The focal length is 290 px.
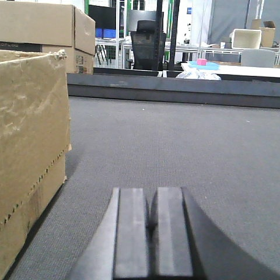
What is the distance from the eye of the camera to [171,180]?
1.771 feet

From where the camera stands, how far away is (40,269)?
0.273 meters

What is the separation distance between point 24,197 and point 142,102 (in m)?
0.707

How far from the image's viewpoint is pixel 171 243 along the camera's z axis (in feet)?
0.274

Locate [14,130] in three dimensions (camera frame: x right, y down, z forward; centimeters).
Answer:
(-11.6, -0.9, 27.1)

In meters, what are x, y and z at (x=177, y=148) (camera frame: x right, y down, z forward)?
(0.079, 0.018, 0.610)

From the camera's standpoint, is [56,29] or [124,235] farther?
[56,29]

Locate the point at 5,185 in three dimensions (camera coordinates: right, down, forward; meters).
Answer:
(-0.124, 0.042, 0.272)

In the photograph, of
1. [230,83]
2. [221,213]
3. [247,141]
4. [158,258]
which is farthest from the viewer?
[230,83]

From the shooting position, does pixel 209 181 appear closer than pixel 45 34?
Yes

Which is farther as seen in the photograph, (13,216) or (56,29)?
(56,29)

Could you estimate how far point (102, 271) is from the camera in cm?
7.3

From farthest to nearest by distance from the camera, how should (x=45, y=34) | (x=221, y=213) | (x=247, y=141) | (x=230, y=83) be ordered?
(x=230, y=83)
(x=45, y=34)
(x=247, y=141)
(x=221, y=213)

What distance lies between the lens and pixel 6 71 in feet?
0.797

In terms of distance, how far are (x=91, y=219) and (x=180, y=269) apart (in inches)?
12.34

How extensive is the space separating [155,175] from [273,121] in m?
0.507

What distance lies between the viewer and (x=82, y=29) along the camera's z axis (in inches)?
40.87

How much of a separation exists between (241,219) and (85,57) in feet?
3.312

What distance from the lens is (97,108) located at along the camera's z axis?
0.906 m

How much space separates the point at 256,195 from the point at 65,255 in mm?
295

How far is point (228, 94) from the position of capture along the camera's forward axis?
42.07 inches

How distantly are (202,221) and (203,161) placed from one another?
0.465 meters

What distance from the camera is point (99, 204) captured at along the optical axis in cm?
40.3
